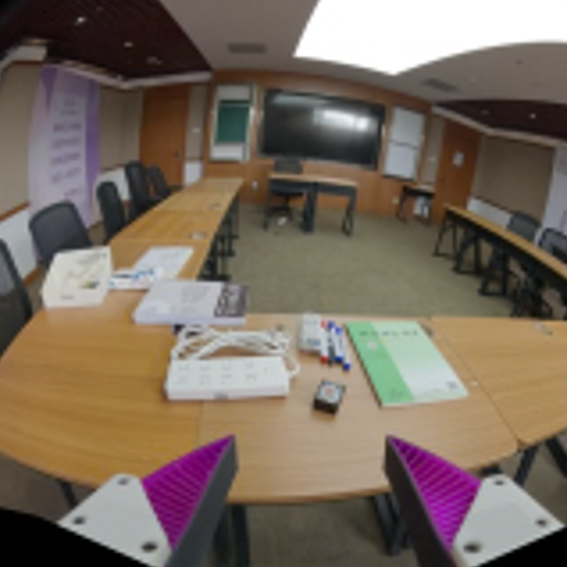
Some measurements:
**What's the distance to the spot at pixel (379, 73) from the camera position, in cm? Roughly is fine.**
395

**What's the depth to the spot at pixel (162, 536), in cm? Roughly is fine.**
6

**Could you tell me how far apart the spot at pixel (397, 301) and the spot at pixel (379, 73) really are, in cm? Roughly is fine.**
385

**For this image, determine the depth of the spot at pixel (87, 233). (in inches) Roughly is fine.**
64

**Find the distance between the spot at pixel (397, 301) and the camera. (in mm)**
2603

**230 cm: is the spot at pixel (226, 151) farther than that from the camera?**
yes

